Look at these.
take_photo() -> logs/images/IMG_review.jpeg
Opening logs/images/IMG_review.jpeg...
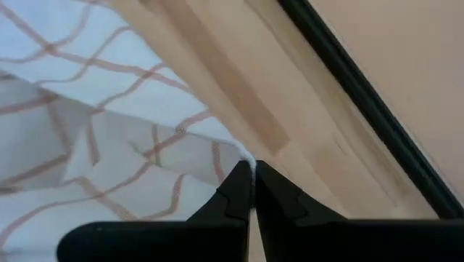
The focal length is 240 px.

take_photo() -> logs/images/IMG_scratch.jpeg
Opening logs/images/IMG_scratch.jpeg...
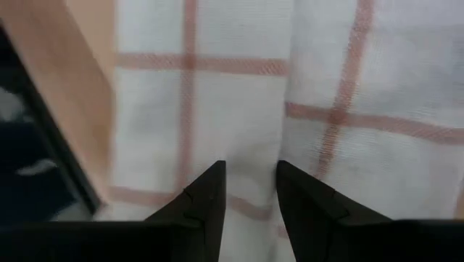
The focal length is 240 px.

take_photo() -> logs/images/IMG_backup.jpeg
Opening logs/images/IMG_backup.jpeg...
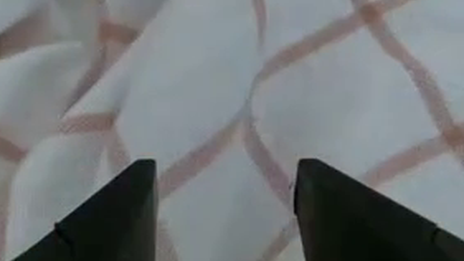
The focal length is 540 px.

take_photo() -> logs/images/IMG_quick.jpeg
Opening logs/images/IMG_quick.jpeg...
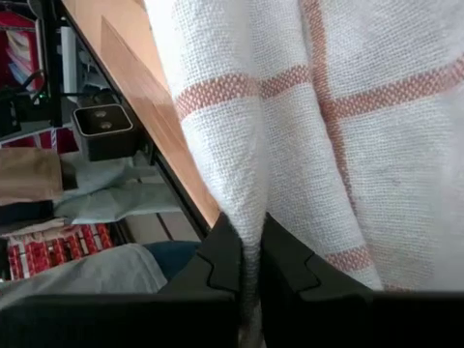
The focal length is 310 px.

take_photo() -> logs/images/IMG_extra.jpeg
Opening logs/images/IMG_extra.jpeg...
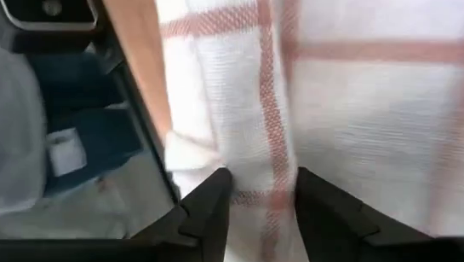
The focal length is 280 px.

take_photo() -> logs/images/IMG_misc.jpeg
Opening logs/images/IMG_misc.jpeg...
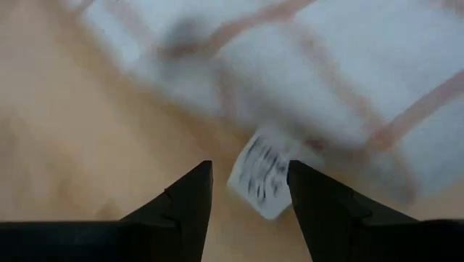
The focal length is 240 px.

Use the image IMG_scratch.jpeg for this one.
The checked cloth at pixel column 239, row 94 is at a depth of 11.2 centimetres.
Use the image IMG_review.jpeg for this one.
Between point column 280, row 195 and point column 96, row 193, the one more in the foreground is point column 280, row 195.
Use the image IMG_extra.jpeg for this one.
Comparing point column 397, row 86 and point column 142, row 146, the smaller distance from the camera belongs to point column 397, row 86.
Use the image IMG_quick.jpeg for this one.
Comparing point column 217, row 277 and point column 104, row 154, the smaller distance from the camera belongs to point column 217, row 277.
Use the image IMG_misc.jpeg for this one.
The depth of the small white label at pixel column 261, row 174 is 12.7 centimetres.
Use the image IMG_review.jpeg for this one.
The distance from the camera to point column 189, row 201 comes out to 23.4 centimetres.
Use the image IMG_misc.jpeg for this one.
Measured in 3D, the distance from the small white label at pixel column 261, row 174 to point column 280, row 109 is 3.6 centimetres.
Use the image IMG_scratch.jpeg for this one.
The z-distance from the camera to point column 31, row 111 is 15.5 centimetres.
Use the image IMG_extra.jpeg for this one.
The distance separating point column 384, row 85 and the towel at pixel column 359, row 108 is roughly 1.1 centimetres.
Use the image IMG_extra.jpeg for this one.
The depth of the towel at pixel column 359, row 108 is 10.0 centimetres.
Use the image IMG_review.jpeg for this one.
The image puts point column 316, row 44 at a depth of 30.7 centimetres.
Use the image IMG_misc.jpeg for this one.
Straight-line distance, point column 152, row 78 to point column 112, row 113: 3.8 centimetres.
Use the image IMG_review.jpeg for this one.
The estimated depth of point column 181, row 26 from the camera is 27.9 centimetres.
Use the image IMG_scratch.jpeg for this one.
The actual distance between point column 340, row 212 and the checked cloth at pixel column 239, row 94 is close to 6.9 centimetres.
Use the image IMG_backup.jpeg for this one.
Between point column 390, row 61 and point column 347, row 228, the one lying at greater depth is point column 390, row 61.
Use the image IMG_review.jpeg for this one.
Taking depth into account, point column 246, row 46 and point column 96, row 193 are 23.3 centimetres apart.
